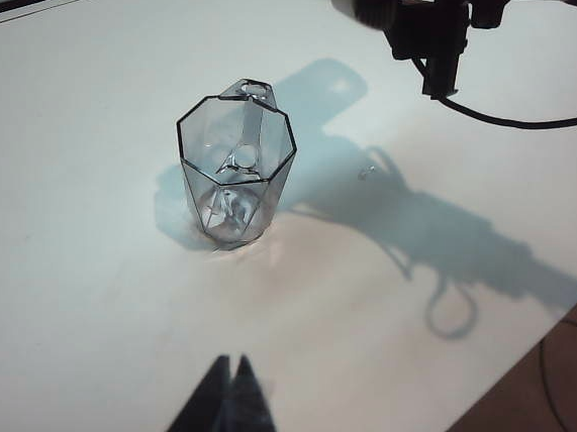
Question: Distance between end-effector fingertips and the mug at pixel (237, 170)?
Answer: roughly 12.0 in

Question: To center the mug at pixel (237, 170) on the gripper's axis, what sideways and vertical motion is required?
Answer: left by 1.1 in; down by 3.7 in

